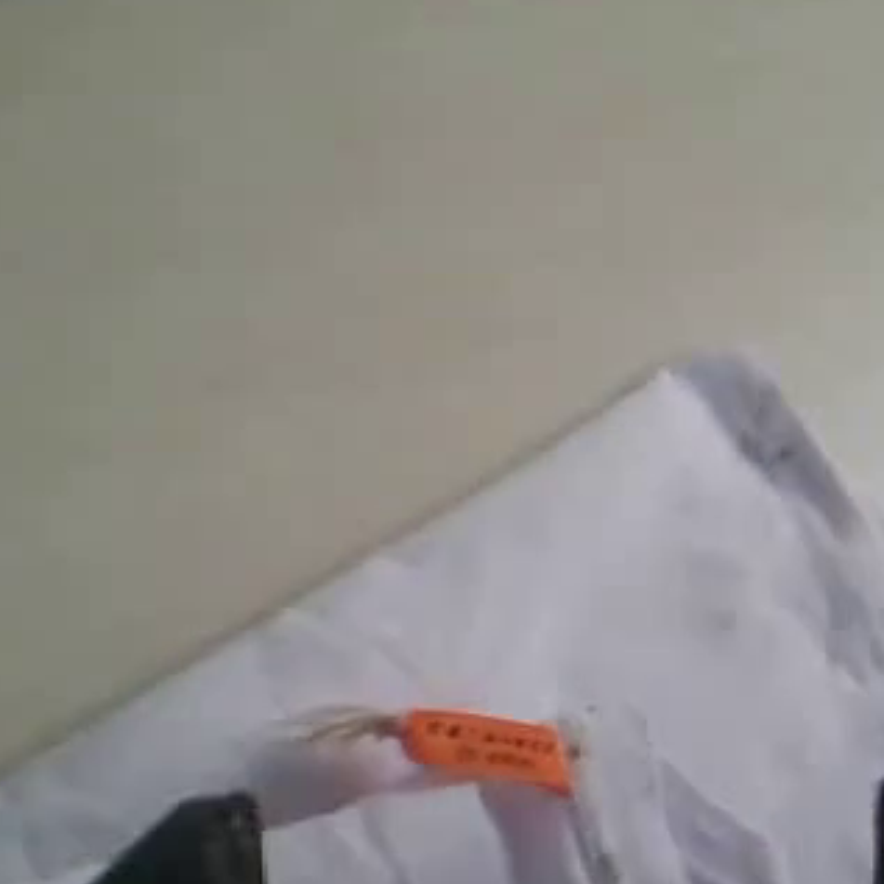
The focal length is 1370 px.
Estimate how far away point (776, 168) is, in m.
0.489
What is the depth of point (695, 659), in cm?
38.5
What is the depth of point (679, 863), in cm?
35.1
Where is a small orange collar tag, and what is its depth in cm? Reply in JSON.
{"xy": [467, 745], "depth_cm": 33.7}
